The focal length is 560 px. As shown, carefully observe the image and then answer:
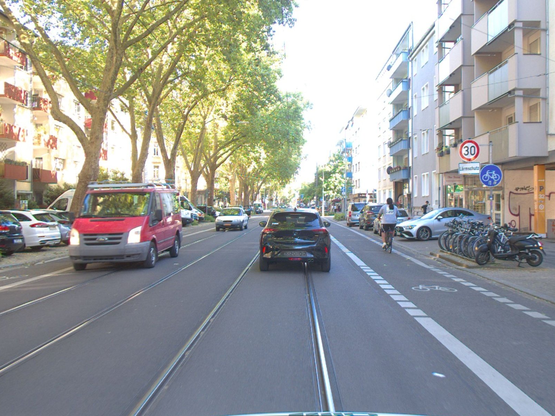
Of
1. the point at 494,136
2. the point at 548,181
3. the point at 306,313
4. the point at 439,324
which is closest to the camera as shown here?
the point at 439,324

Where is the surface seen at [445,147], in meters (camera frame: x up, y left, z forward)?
(3.65, -10.59, 34.79)

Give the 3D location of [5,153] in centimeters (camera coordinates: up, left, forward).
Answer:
(398, 2064, 4347)

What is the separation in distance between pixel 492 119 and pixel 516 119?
18.1 feet

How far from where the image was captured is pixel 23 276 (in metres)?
13.3

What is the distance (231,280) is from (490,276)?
20.1ft

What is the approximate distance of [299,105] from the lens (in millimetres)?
69562

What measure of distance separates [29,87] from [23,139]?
5.22 metres

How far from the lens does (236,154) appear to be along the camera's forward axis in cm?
7765

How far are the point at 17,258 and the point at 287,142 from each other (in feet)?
148

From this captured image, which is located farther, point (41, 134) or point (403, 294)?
point (41, 134)

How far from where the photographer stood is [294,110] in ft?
199

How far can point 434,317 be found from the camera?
800 cm

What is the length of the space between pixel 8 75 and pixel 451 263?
3858 cm

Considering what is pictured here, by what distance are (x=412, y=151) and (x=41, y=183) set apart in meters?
32.7

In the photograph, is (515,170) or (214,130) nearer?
(515,170)

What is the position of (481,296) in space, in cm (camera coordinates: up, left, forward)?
(-155, -374, 1011)

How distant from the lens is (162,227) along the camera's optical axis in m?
15.1

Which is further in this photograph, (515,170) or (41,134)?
(41,134)

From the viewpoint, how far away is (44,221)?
67.5 feet

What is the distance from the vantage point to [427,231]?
25.6 m

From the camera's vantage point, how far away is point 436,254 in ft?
61.6

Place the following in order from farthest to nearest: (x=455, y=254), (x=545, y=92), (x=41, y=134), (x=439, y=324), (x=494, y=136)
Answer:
1. (x=41, y=134)
2. (x=494, y=136)
3. (x=545, y=92)
4. (x=455, y=254)
5. (x=439, y=324)
